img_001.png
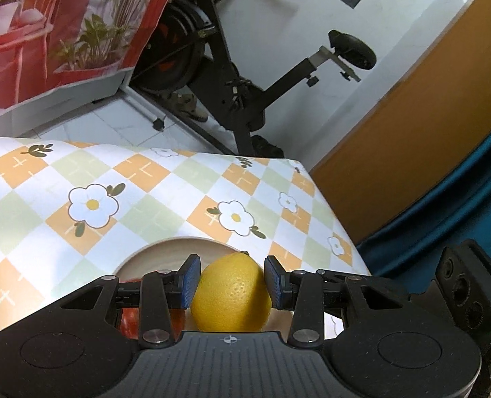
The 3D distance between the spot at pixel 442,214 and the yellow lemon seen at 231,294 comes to 0.806 meters.
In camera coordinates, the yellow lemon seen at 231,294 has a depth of 0.135 meters.
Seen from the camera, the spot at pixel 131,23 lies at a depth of 0.711 meters.
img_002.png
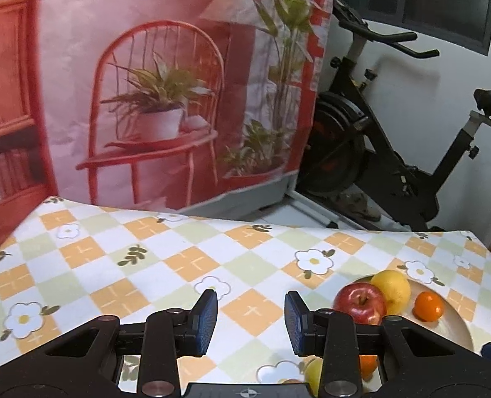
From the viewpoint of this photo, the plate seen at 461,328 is 0.297 meters away.
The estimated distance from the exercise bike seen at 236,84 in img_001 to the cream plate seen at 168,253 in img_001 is 0.742 meters.
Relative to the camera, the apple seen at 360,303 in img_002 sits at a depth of 0.287 meters.
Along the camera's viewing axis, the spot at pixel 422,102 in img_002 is 1.226 meters out.
